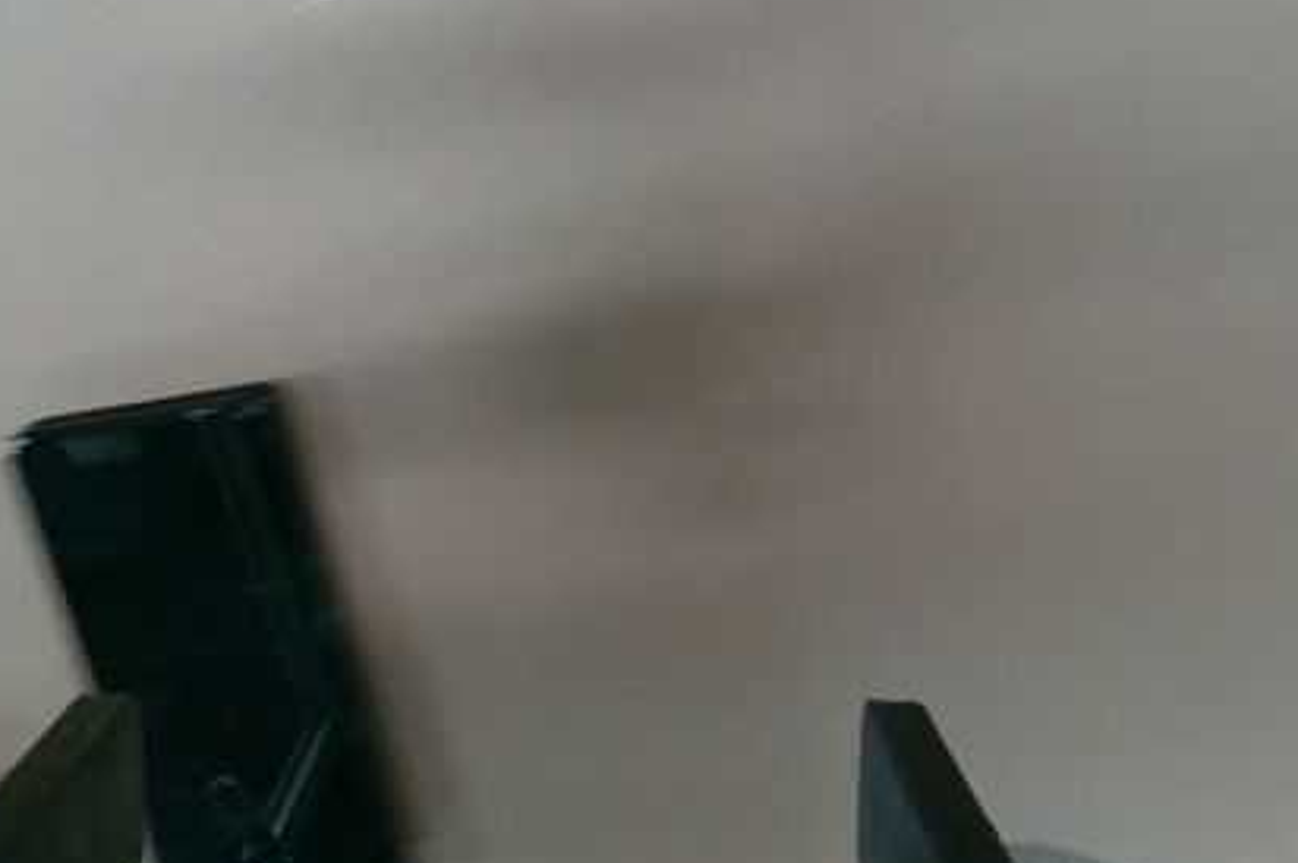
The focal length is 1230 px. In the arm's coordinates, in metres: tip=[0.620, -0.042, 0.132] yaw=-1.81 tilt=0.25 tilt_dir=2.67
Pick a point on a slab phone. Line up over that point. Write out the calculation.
Slab phone: pixel (209, 647)
Spot straight below the gripper: (572, 327)
Gap right in the image: about -0.097 m
Gap up in the image: about -0.087 m
Image right, in the arm's axes = (cos(yaw), sin(yaw)) = (cos(-1.81), sin(-1.81)) = (-0.237, -0.972)
Image up, in the arm's axes = (-sin(yaw), cos(yaw)) = (0.972, -0.237)
Move = gap right * image right + gap up * image up = -0.097 * (-0.237, -0.972) + (-0.087) * (0.972, -0.237) = (-0.062, 0.115) m
Target = tip + move = (0.620, -0.042) + (-0.062, 0.115) = (0.558, 0.073) m
Distance to move = sqrt((-0.062)^2 + 0.115^2) = 0.131 m
Lined up already (within 0.02 m)? 0.131 >= 0.02, so no
